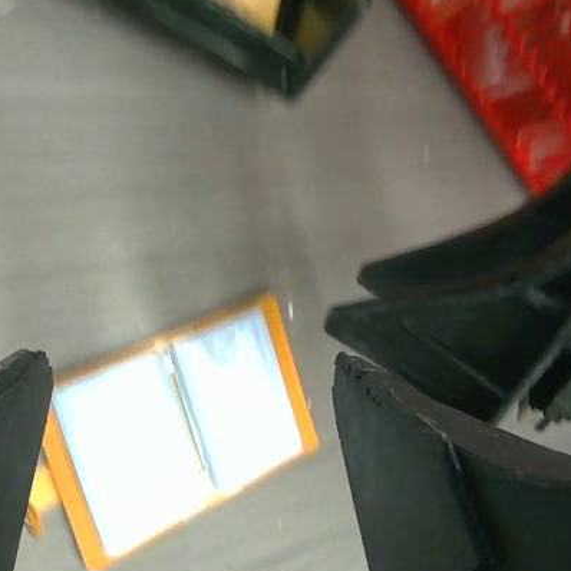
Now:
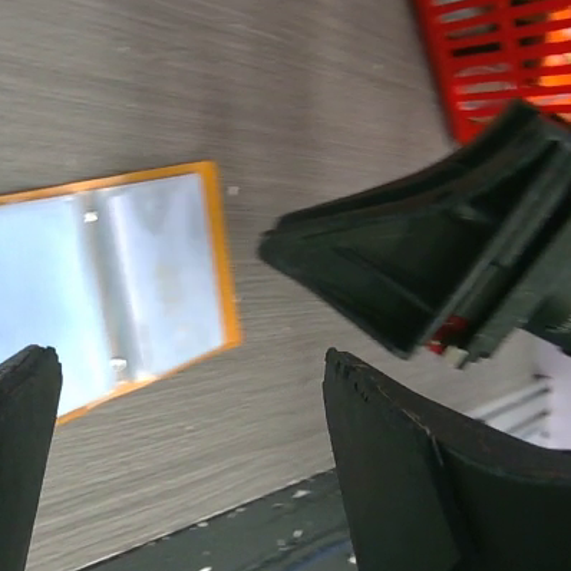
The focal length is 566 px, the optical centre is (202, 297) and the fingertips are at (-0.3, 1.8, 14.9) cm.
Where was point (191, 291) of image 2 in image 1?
[266, 405]
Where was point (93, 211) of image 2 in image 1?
[171, 356]
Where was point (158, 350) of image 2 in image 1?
[241, 460]
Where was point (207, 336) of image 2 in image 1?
[287, 443]
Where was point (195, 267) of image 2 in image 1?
[267, 384]
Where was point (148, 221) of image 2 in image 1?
[219, 354]
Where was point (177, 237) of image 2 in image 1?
[247, 362]
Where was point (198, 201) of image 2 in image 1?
[262, 329]
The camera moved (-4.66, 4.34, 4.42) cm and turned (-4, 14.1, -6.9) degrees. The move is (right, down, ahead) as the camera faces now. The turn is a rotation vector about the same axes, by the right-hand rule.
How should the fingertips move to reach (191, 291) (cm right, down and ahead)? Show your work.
In image 1: (266, 405)
Lens distortion: small
Corrected for the turn = (266, 405) rotated by (4, -14.1, 6.9) degrees = (115, 363)
Disparity in x = 115 − 191 = -76 px
Pixels from centre = 115 − 202 = -87 px
Depth = (focal length × move right − pixels from centre × move ahead) ÷ disparity = (566 × (-4.66) − (-87) × 4.42) ÷ (-76) = (-2637.56 − (-384.54)) ÷ (-76) = -2253.02 ÷ (-76) = 29.6 cm
Right of the camera = (x − centre x) × depth ÷ focal length = (191 − 202) × 29.6 ÷ 566 = -0.6 cm
Down from the camera = (y − centre y) × depth ÷ focal length = (291 − 297) × 29.6 ÷ 566 = -0.3 cm
Offset = (right, down, depth) − fingertips = (-0.6, -0.3, 29.6) − (-0.3, 1.8, 14.9) = (-0.3, -2.1, 14.7) cm
Is that point where the fingertips would close? no
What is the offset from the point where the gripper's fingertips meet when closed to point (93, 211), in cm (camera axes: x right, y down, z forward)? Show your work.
In image 1: (171, 356)
Lens distortion: small
Corrected for the turn = (171, 356) rotated by (4, -14.1, 6.9) degrees = (22, 305)
Disparity in y = 305 − 211 = 94 px
Pixels from centre = 305 − 297 = 8 px
Depth = (focal length × move down − pixels from centre × move ahead) ÷ disparity = (566 × 4.34 − 8 × 4.42) ÷ 94 = (2456.44 − 35.36) ÷ 94 = 2421.08 ÷ 94 = 25.8 cm
Right of the camera = (x − centre x) × depth ÷ focal length = (93 − 202) × 25.8 ÷ 566 = -5.0 cm
Down from the camera = (y − centre y) × depth ÷ focal length = (211 − 297) × 25.8 ÷ 566 = -3.9 cm
Offset = (right, down, depth) − fingertips = (-5.0, -3.9, 25.8) − (-0.3, 1.8, 14.9) = (-4.7, -5.7, 10.9) cm
Is that point where the fingertips would close? no
